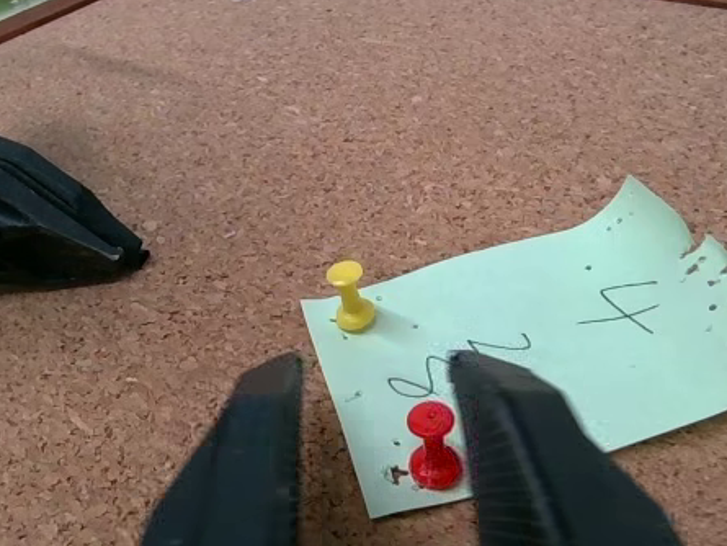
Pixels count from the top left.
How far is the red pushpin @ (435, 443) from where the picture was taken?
93mm
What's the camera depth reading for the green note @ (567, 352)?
114mm
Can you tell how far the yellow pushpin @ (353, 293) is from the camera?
119mm
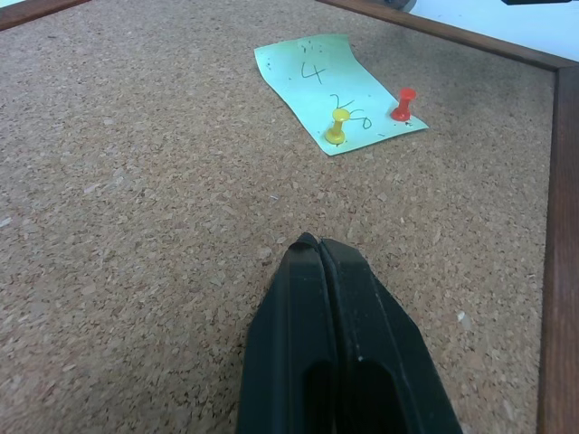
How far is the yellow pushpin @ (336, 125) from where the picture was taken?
138mm
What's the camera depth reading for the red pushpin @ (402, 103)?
151mm
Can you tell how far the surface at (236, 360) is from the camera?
85mm
